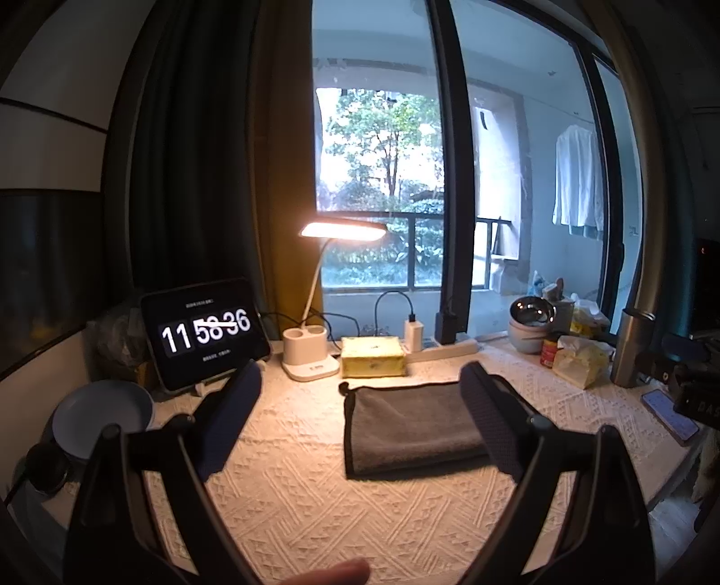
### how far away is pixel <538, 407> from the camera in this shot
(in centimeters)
36.2

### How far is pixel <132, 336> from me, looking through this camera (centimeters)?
35.3

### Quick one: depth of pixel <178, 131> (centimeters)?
43.1

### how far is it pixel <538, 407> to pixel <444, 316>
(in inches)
10.9

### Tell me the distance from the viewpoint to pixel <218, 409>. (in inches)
3.0

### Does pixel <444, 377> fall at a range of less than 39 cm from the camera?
no

